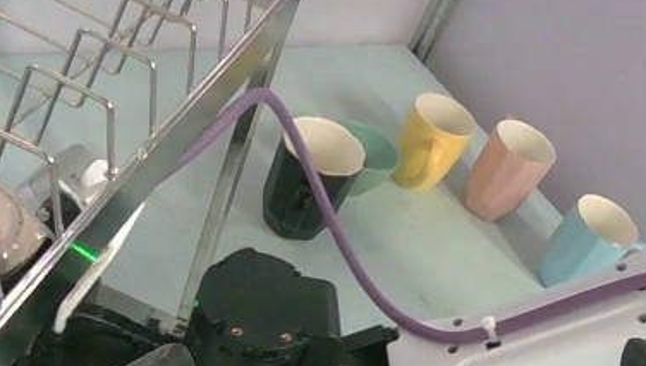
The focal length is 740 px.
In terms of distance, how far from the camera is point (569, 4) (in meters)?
1.01

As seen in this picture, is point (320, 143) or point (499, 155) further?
point (499, 155)

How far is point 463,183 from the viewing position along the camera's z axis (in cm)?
97.2

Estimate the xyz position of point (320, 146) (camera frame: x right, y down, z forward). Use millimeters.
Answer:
(0, -34, 751)

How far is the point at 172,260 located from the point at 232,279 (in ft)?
1.25

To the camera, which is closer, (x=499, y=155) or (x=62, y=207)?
(x=62, y=207)

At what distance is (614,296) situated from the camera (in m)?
0.36

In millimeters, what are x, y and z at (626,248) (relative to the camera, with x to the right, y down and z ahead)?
(348, 74, 809)

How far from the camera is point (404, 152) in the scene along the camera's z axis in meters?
0.89

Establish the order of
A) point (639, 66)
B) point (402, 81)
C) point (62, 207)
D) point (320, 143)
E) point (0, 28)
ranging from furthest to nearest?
point (402, 81)
point (639, 66)
point (0, 28)
point (320, 143)
point (62, 207)

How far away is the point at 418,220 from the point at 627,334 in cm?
53.2

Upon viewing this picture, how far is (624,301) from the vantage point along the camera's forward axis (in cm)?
35.7

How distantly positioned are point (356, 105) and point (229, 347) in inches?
28.44

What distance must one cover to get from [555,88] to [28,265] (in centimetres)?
78.5

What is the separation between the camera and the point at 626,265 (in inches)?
14.64

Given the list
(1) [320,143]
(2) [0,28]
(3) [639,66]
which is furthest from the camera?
(3) [639,66]

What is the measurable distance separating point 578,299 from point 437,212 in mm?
538

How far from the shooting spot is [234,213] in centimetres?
78.3

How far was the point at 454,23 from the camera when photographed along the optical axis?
1178mm

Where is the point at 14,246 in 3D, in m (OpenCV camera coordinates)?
(-0.182, 0.040, 0.463)

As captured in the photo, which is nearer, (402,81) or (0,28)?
(0,28)

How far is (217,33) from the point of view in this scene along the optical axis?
990mm

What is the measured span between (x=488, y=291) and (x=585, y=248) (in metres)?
0.12
